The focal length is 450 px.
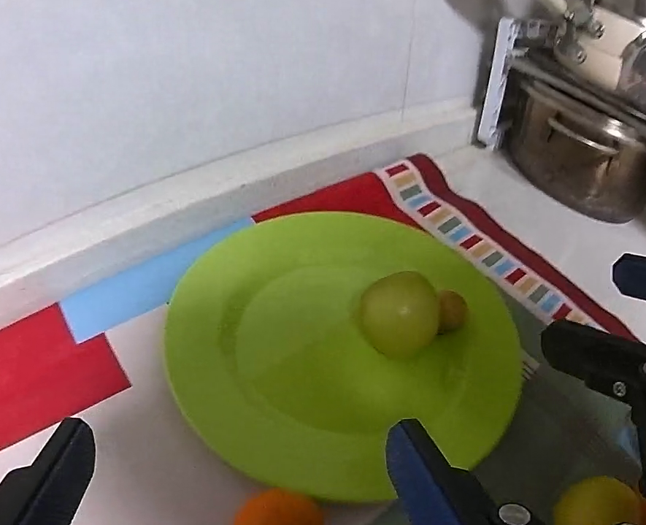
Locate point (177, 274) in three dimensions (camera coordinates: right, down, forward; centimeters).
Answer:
(-10.2, 0.8, 30.3)

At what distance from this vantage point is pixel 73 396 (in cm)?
22.5

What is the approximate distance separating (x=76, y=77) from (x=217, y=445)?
22.1cm

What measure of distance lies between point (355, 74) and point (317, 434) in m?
0.294

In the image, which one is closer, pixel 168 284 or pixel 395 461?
pixel 395 461

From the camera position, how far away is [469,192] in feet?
1.436

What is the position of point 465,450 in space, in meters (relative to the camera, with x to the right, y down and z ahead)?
(0.077, 0.094, 0.210)

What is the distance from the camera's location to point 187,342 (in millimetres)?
246

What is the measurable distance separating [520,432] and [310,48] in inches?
11.98

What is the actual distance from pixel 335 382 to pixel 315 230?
127mm

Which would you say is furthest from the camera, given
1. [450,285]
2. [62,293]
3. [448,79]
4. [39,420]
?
[448,79]

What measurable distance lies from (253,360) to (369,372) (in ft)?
0.227

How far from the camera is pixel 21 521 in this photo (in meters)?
0.058

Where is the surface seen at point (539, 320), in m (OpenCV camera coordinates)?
(0.165, 0.039, 0.310)

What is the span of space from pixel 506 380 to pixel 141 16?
304 millimetres

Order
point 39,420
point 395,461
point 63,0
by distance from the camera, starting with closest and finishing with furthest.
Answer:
point 395,461
point 63,0
point 39,420

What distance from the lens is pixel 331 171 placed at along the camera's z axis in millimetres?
386

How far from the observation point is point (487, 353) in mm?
263

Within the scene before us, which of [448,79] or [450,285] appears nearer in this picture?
[450,285]

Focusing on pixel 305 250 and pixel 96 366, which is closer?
pixel 96 366

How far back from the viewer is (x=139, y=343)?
262mm

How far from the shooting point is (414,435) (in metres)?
0.104

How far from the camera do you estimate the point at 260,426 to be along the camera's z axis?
8.53 inches
